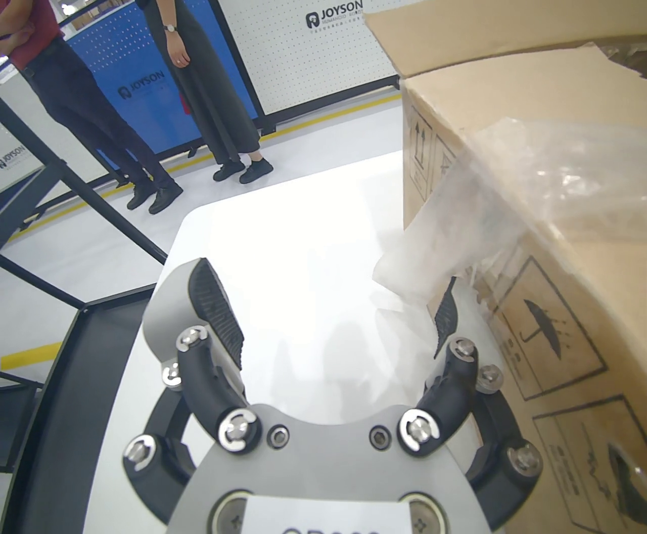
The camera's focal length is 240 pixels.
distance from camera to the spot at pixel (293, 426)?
I'd say 6.1 centimeters.
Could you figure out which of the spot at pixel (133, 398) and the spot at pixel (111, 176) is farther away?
It would be the spot at pixel (111, 176).
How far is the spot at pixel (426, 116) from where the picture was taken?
It's roughly 12.1 centimeters from the lens.
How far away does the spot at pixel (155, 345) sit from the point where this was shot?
It's 8.0 centimeters away.
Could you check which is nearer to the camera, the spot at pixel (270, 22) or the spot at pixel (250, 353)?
The spot at pixel (250, 353) is closer.
